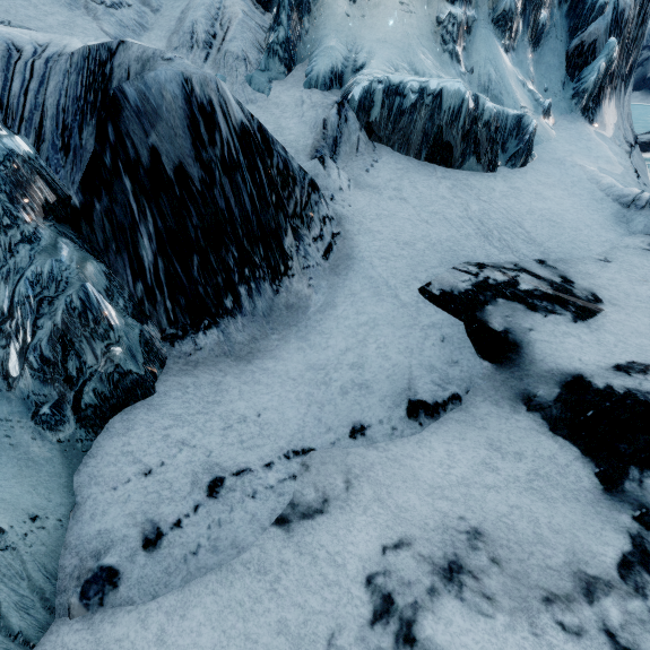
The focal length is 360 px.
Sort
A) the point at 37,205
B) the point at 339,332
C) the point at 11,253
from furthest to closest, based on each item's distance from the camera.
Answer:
the point at 339,332, the point at 37,205, the point at 11,253

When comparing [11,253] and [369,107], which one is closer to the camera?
[11,253]

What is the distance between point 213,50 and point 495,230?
7046 mm

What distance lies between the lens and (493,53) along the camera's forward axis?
9893 mm

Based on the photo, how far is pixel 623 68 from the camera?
41.1ft

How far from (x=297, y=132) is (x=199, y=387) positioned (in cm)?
559

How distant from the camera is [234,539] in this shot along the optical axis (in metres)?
3.02

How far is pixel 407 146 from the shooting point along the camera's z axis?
7.58 m

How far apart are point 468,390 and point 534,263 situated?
10.9 feet

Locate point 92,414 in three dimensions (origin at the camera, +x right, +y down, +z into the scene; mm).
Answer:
(-2082, 802, 3172)

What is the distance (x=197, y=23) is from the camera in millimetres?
7914

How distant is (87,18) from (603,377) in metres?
10.8

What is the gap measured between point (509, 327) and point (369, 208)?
3.04 meters

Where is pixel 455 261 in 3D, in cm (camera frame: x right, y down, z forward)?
(209, -101, 589)

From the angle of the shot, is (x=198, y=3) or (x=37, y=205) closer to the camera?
(x=37, y=205)

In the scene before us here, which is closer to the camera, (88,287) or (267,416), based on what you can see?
(88,287)

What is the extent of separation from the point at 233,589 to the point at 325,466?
126 cm

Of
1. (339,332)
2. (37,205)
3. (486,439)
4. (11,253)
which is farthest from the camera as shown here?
(339,332)

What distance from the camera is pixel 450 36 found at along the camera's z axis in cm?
907

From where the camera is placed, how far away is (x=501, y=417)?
398 cm

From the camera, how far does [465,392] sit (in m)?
4.27

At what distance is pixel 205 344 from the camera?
13.8 feet

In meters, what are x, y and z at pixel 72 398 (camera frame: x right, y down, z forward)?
(-2.17, 0.64, 3.06)
